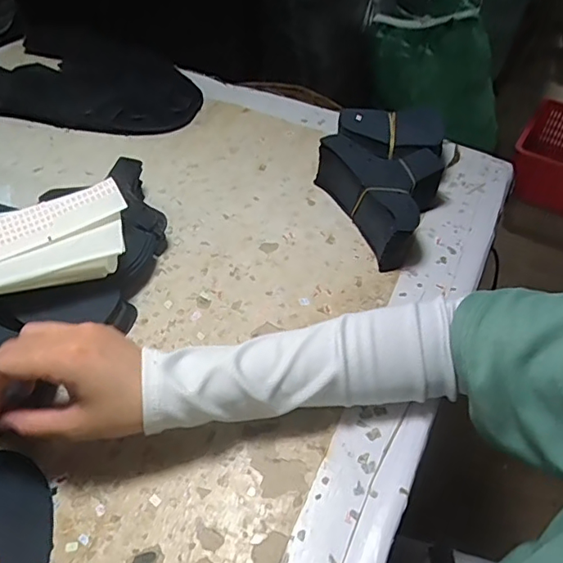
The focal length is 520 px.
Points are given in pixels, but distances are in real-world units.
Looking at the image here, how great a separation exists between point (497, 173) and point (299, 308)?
294 mm

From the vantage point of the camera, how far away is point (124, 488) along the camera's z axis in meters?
0.36

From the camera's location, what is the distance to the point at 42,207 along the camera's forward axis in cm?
44.2

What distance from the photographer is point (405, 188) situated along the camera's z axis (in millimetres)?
490

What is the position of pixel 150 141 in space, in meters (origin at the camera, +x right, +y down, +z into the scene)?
(-0.157, -0.167, 0.625)

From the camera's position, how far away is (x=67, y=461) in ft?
1.22

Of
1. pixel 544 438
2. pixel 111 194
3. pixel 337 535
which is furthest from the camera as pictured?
pixel 111 194

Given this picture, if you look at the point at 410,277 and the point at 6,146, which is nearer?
the point at 410,277

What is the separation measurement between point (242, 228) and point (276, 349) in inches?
7.55

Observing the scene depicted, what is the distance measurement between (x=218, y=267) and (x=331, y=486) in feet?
0.74

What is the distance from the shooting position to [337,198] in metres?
0.55

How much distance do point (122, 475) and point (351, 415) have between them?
0.564 feet

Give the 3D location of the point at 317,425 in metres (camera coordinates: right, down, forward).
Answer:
(0.027, 0.107, 0.391)

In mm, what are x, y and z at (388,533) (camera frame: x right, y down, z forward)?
(71, 166, 346)

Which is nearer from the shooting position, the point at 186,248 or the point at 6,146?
the point at 186,248

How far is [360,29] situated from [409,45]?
19.9cm

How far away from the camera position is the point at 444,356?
370 mm

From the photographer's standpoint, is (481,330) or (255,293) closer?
(481,330)

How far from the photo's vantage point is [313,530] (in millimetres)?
345

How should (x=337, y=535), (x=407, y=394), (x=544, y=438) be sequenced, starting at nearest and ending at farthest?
(x=544, y=438)
(x=337, y=535)
(x=407, y=394)

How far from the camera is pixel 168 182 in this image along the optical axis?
56.8 cm

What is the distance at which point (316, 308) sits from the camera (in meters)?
0.46

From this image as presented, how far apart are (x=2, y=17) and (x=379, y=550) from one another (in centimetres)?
140.6
